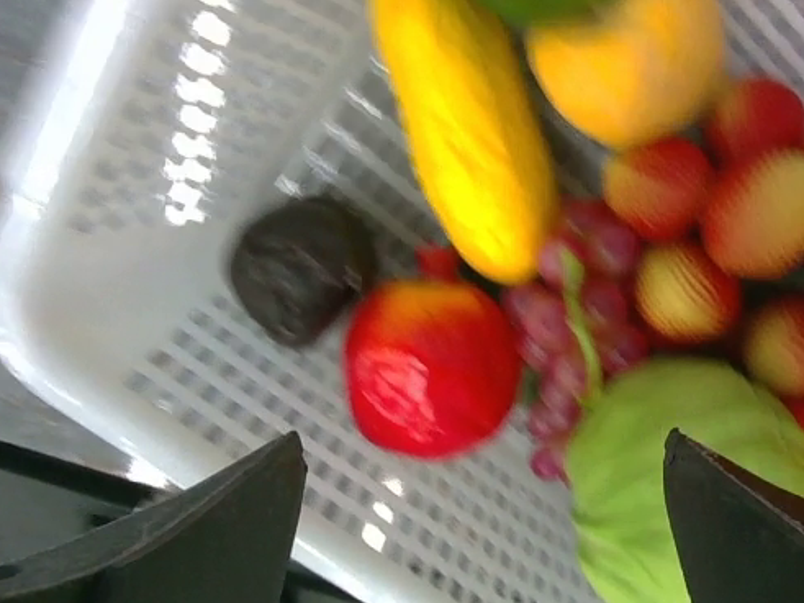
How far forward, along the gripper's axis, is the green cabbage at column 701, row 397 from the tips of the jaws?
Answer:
About 2.0 in
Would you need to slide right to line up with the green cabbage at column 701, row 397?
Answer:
Yep
